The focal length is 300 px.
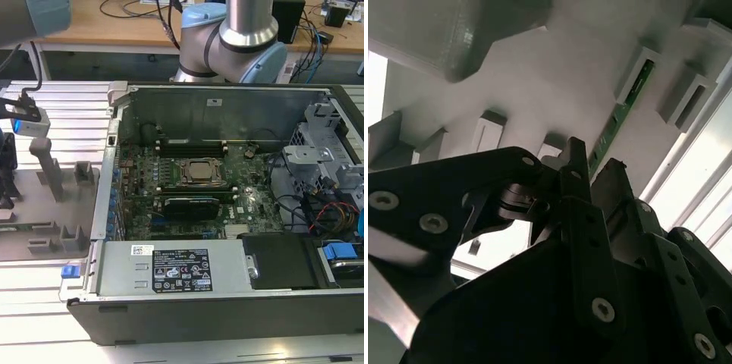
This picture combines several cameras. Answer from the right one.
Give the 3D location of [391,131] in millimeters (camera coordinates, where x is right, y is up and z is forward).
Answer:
(-113, 36, 223)

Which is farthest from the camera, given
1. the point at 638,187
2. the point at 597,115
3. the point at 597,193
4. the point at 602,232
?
the point at 638,187

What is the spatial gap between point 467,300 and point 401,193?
0.033 meters

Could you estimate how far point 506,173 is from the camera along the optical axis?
10.4cm

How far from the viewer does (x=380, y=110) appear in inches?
9.25

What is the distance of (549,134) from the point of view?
0.221 metres

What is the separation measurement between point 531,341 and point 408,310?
27 mm

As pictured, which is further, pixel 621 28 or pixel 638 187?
pixel 638 187

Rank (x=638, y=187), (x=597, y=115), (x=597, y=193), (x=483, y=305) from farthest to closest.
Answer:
1. (x=638, y=187)
2. (x=597, y=115)
3. (x=597, y=193)
4. (x=483, y=305)

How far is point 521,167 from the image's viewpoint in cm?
11.0

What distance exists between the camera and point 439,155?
0.788ft

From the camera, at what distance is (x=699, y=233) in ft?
0.866

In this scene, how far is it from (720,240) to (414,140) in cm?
27.7

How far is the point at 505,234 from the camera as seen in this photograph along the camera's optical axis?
28.8 centimetres

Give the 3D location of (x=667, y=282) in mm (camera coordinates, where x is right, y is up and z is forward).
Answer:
(32, -27, 79)

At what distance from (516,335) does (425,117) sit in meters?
0.202

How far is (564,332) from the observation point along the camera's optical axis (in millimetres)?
64

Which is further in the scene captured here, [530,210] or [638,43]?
[638,43]

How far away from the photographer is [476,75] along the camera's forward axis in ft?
0.674

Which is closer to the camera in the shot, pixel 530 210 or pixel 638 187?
pixel 530 210

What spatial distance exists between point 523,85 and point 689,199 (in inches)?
6.43

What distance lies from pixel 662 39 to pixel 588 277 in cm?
16.8

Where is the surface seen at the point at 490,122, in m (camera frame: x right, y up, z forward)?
(-0.041, 0.041, 0.211)
